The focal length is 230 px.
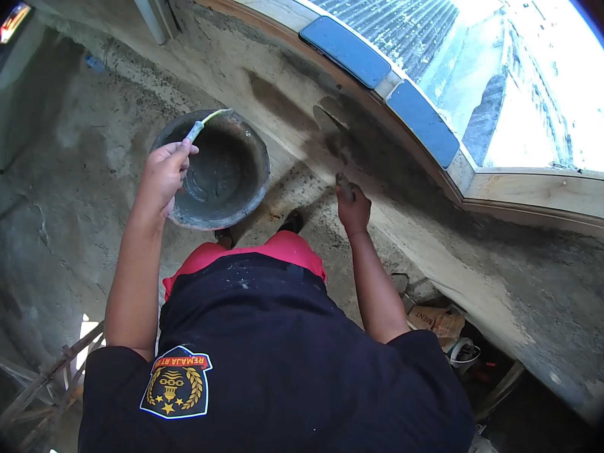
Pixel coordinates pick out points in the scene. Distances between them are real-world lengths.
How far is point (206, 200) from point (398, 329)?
1.999ft

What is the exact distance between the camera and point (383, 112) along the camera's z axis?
34.3 centimetres

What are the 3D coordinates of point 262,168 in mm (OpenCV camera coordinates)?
(-93, -139, 540)

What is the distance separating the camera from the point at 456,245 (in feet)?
1.961

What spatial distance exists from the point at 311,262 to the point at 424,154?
1.251ft

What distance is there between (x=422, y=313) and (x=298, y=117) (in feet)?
5.327

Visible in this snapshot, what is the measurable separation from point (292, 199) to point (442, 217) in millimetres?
922

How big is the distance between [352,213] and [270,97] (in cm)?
42.7

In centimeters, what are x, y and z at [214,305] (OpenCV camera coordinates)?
(-11.2, 10.2, 27.4)

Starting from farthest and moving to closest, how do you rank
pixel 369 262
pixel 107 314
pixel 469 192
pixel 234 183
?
pixel 234 183 → pixel 369 262 → pixel 469 192 → pixel 107 314

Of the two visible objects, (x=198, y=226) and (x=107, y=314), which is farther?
(x=198, y=226)

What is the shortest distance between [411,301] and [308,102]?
164.9 cm

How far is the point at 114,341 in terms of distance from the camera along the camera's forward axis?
0.224 metres

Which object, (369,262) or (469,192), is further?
(369,262)

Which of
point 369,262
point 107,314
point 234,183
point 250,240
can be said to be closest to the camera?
point 107,314

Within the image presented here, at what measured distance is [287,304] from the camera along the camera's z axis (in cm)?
28.4

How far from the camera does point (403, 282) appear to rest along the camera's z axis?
150.4 centimetres

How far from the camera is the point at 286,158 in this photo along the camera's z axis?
1.241 m

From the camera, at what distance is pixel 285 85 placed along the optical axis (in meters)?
0.487

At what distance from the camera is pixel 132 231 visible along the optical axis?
24.9 cm

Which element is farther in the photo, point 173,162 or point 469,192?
point 469,192

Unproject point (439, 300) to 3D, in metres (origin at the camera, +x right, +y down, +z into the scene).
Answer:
(1.157, 0.611, 1.633)

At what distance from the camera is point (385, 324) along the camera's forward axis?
0.389m
